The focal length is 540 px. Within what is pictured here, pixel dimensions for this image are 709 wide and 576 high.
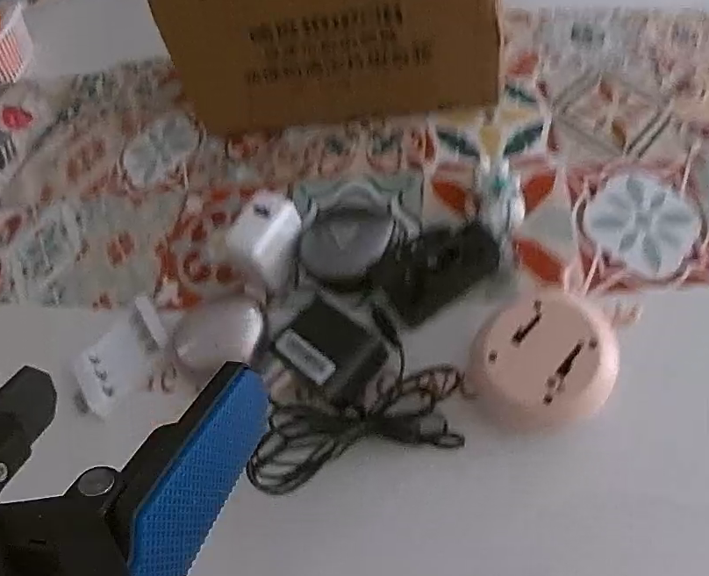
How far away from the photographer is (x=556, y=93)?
0.368 m

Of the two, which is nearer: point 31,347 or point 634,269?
point 634,269

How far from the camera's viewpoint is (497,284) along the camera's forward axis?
304mm

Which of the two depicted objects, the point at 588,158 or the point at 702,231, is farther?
the point at 588,158

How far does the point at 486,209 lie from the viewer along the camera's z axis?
305 millimetres

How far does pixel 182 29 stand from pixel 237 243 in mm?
157

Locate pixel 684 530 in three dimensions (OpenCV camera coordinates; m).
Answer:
(0.150, 0.127, 0.210)

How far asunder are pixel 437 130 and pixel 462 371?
7.20 inches

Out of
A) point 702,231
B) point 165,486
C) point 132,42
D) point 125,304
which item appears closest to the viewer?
point 165,486

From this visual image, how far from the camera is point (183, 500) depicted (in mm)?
85

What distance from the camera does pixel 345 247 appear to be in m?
0.309

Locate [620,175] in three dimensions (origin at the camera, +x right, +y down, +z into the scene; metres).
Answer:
(0.173, -0.072, 0.318)

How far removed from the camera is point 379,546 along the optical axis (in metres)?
0.251

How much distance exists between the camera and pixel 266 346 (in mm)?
313

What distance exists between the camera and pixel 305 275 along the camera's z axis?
0.340 metres

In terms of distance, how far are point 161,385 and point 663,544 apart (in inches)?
11.63

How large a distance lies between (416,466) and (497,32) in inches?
10.52

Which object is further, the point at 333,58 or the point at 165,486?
the point at 333,58

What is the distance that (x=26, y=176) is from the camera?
485 mm

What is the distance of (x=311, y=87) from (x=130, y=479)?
33.6 centimetres

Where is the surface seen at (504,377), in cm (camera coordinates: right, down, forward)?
(6.8, 4.2, 24.3)

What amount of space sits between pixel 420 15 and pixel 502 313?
0.193 meters

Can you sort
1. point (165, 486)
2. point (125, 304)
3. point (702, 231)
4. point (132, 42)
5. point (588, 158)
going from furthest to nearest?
1. point (132, 42)
2. point (125, 304)
3. point (588, 158)
4. point (702, 231)
5. point (165, 486)
